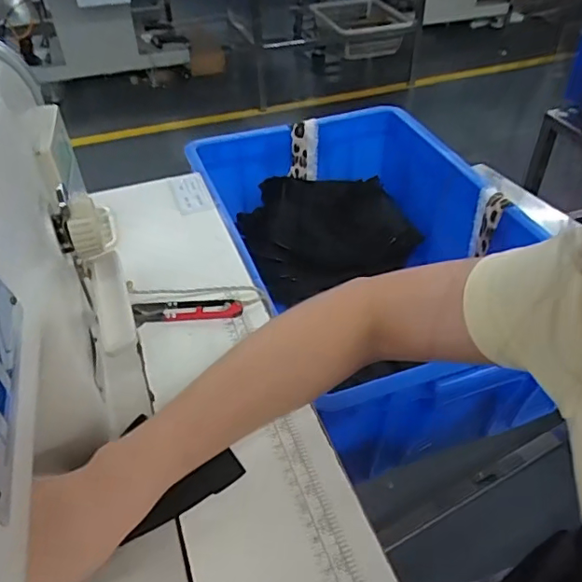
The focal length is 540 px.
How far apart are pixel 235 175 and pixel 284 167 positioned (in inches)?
3.33

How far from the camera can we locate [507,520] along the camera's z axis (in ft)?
3.507

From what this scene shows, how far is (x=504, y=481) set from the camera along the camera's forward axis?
1.046 metres

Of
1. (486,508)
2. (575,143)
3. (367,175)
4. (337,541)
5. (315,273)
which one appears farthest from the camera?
(575,143)

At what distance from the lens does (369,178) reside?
92.5 cm

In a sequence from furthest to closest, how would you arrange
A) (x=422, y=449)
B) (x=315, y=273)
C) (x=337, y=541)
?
(x=315, y=273), (x=422, y=449), (x=337, y=541)

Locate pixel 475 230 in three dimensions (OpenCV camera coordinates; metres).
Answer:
(0.260, -0.085, 0.760)

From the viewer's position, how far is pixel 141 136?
2.491 meters

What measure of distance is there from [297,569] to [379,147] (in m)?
0.754

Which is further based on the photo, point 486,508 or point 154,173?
point 154,173

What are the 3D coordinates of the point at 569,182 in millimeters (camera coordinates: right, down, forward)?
(806, -315, 1560)

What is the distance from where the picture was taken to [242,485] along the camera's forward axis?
36.1 centimetres

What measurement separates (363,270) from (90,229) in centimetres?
56.2

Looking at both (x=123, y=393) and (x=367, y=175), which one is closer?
(x=123, y=393)

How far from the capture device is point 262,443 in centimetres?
38.4

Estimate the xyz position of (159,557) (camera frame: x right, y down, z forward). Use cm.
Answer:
(-7.9, 16.0, 32.3)

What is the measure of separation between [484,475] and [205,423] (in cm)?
88.3

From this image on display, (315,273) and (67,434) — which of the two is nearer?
(67,434)

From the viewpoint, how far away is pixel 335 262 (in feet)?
2.730

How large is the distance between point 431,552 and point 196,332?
0.770 m

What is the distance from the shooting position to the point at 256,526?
34.3cm

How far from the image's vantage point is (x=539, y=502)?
110.6cm

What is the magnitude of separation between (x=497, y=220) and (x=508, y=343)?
437 mm
